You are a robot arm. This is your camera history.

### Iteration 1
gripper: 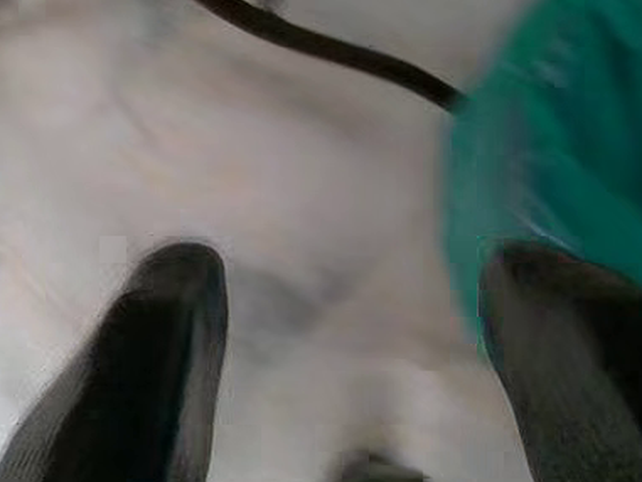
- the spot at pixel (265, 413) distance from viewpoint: 25 inches
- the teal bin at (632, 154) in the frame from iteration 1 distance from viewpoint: 16 inches
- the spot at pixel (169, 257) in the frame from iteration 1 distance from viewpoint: 3 inches

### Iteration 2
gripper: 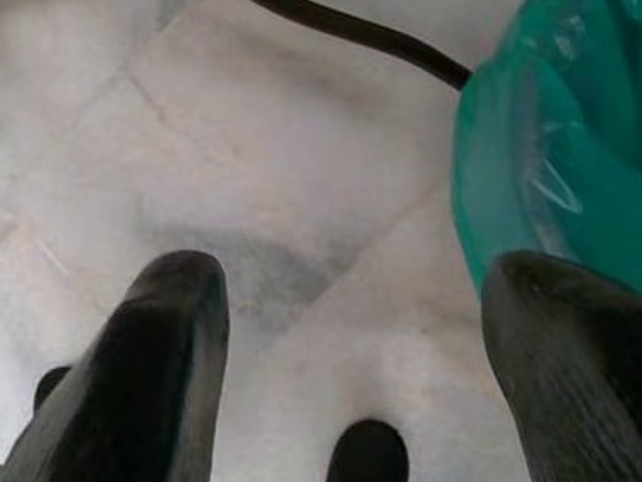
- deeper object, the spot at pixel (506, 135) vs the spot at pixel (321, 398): The spot at pixel (321, 398)
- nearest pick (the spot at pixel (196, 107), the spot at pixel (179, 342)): The spot at pixel (179, 342)

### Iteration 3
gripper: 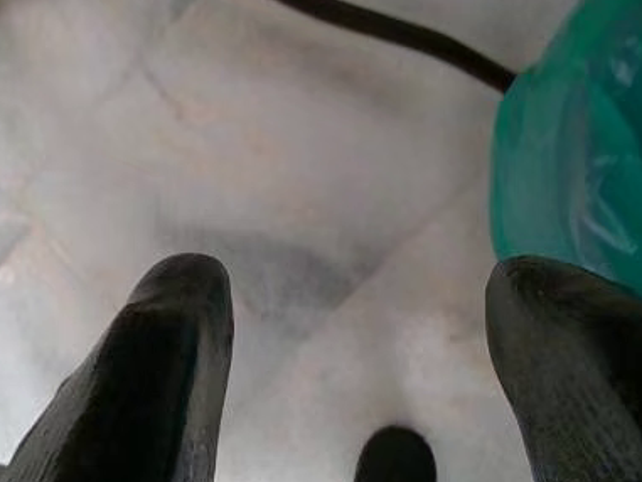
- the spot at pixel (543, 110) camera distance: 15 inches
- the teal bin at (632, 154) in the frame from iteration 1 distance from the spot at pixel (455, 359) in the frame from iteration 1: 11 inches
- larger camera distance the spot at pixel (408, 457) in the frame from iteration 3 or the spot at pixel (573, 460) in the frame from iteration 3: The spot at pixel (408, 457) in the frame from iteration 3

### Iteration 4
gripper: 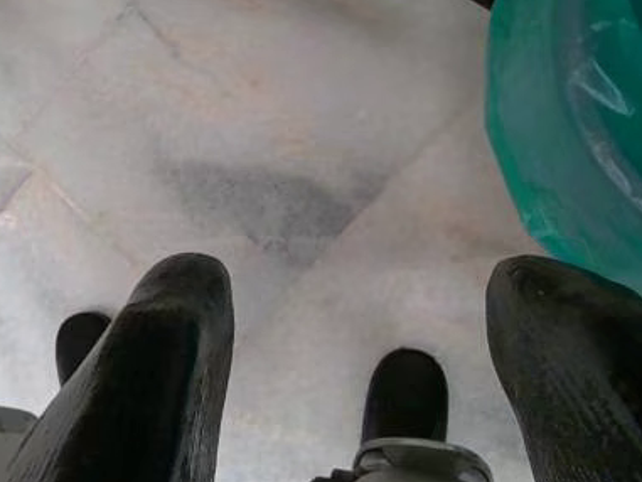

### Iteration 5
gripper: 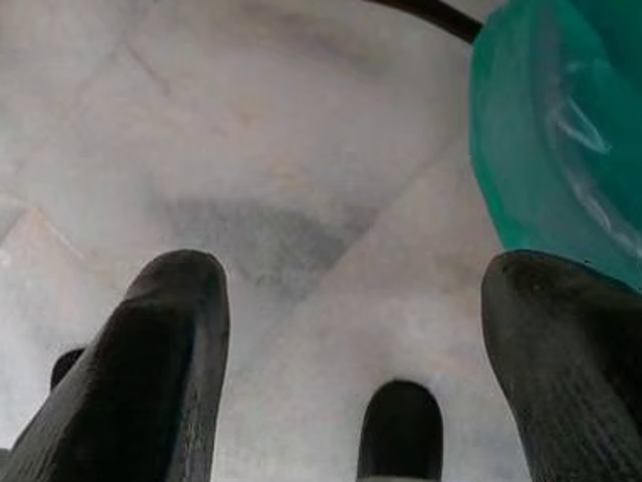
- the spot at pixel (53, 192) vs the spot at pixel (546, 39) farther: The spot at pixel (53, 192)
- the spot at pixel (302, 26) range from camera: 27 inches
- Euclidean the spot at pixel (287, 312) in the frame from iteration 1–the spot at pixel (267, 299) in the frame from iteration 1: 1 inch
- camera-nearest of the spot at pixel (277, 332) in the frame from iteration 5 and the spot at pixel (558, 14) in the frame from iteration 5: The spot at pixel (558, 14) in the frame from iteration 5
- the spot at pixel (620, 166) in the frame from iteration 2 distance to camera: 15 inches
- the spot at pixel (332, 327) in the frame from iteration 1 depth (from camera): 25 inches
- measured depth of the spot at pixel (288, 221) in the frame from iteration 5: 26 inches
